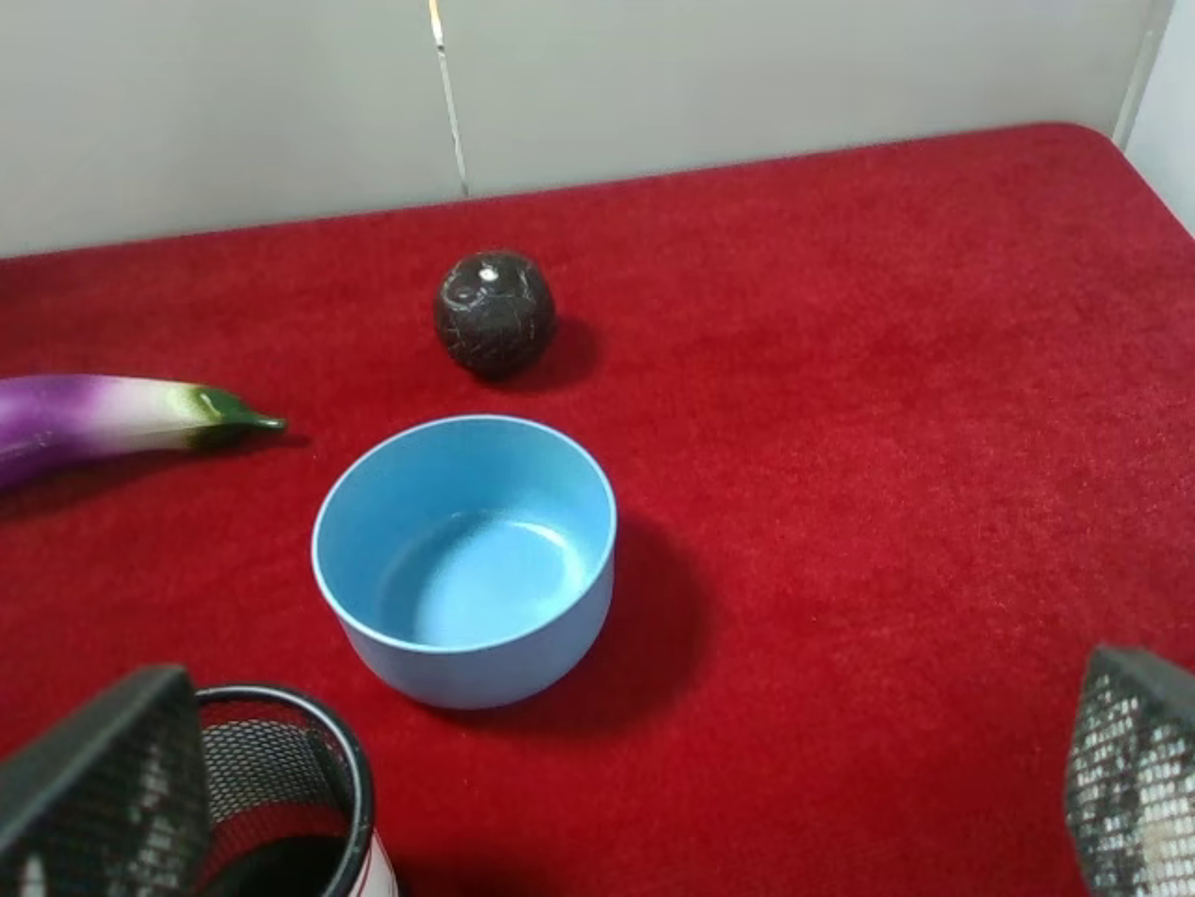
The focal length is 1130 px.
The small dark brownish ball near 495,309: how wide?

56 mm

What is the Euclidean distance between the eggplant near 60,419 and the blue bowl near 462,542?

186 mm

